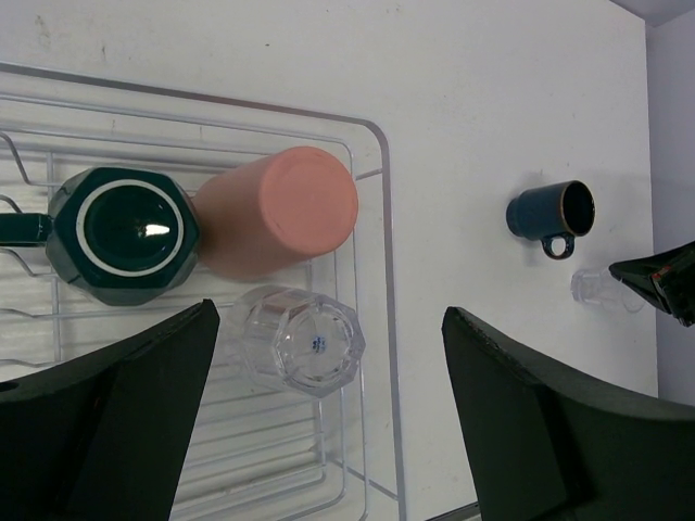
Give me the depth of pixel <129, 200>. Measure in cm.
Measured from the camera, pixel <129, 200> is 20 centimeters away.
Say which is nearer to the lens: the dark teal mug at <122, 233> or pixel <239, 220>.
Of the dark teal mug at <122, 233> and pixel <239, 220>, the one in front from the camera's view is the dark teal mug at <122, 233>.
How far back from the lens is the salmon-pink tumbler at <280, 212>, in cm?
From where the picture was taken, the salmon-pink tumbler at <280, 212> is about 22 centimeters away.
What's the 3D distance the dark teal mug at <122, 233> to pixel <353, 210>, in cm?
The direct distance between the dark teal mug at <122, 233> and pixel <353, 210> works out to 12 centimeters.
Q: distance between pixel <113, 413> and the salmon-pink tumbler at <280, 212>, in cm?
A string stretched from pixel <113, 413> to the salmon-pink tumbler at <280, 212> would measure 15 centimeters.
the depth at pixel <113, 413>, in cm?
From where the picture was taken, pixel <113, 413> is about 8 centimeters away.
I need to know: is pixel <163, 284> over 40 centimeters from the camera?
No.
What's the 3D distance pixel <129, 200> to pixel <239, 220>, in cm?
The direct distance between pixel <129, 200> and pixel <239, 220> works out to 6 centimeters.
